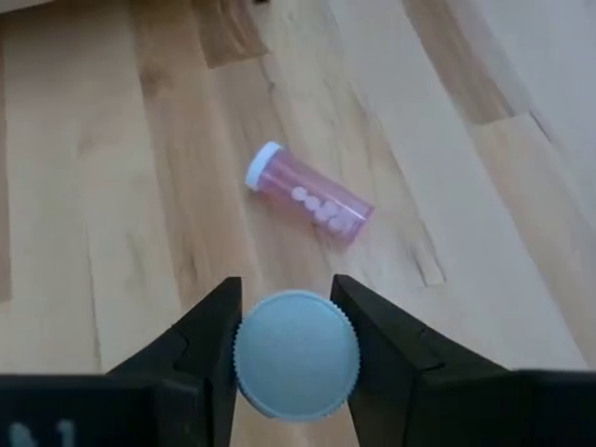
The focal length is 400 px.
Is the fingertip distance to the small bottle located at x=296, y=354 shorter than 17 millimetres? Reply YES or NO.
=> NO
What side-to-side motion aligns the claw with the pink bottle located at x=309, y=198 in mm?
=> right by 21 millimetres
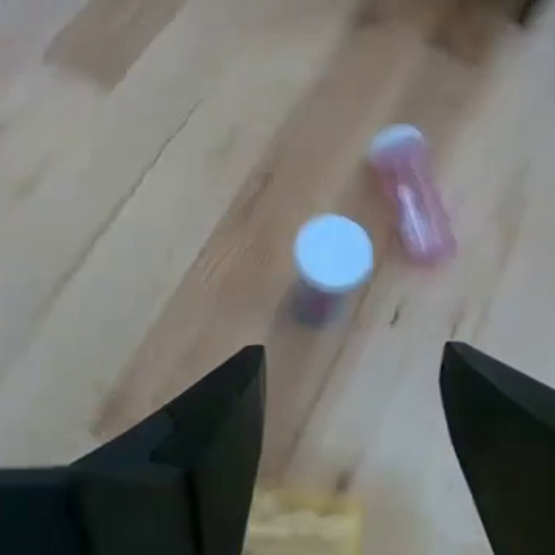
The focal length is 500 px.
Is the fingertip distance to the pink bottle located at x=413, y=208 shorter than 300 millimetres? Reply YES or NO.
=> YES
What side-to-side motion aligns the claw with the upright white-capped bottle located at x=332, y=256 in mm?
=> left by 2 millimetres
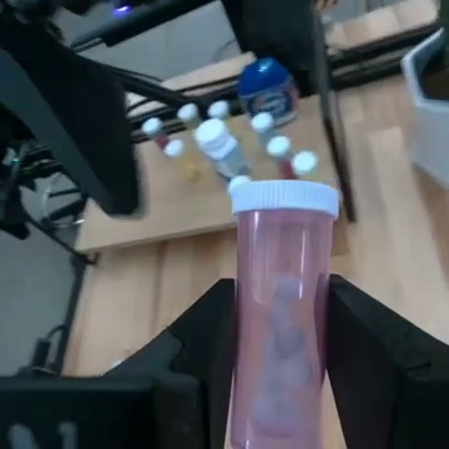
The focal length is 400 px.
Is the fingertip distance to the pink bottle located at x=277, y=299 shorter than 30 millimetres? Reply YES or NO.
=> YES
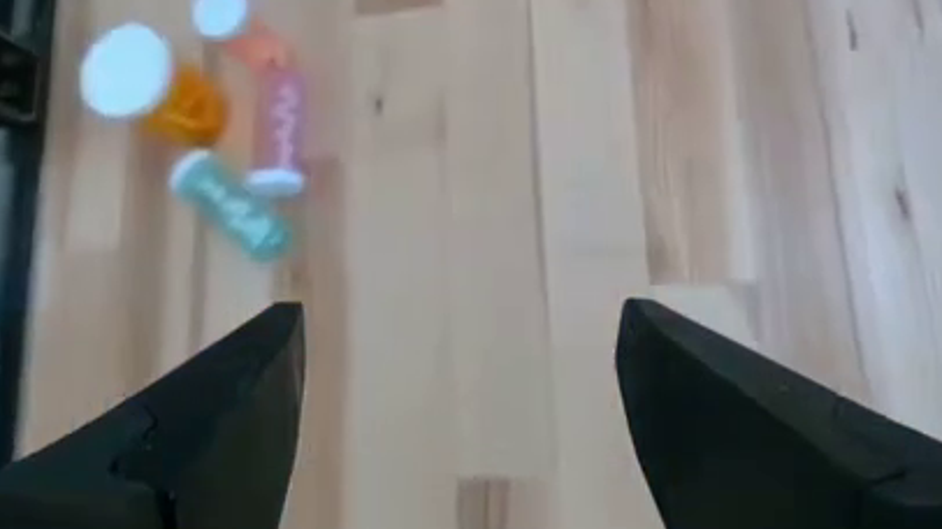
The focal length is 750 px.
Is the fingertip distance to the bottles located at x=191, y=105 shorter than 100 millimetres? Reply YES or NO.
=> NO
